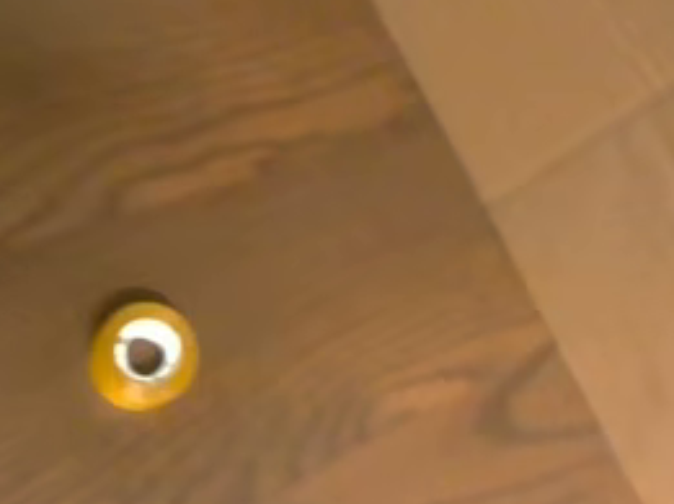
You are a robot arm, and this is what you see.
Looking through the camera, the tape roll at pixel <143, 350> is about 18.3 inches away.
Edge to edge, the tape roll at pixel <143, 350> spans 2.2 inches.
